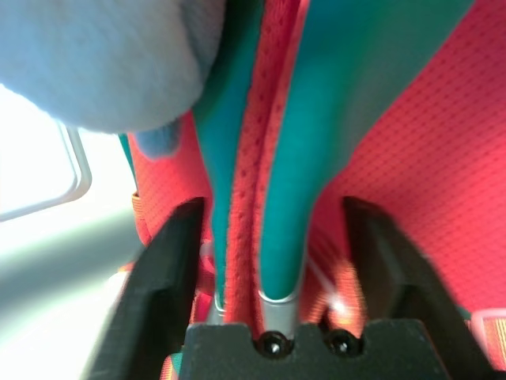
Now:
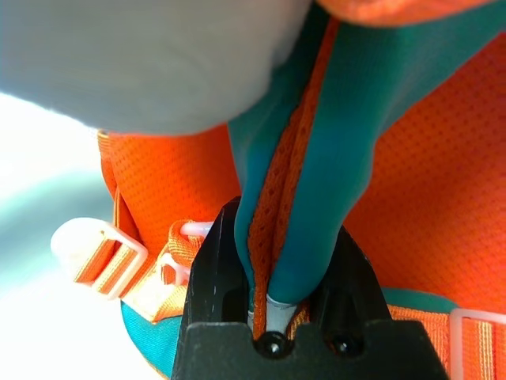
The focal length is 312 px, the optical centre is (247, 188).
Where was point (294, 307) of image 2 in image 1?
moved
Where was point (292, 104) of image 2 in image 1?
moved
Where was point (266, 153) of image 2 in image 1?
moved
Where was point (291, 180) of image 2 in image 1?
moved
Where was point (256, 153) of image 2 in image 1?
moved
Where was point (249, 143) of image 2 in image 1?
moved
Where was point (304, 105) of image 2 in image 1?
moved
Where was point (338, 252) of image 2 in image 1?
on the gripper
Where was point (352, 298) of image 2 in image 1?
on the gripper
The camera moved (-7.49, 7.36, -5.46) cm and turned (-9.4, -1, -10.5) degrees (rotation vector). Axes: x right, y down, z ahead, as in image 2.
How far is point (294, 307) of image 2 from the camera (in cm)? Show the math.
Same point in image 1: it moved, so can't triangulate
Depth by eye ≈ 8.9 cm
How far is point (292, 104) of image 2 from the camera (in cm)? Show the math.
Same point in image 1: it moved, so can't triangulate
Depth by eye ≈ 6.2 cm
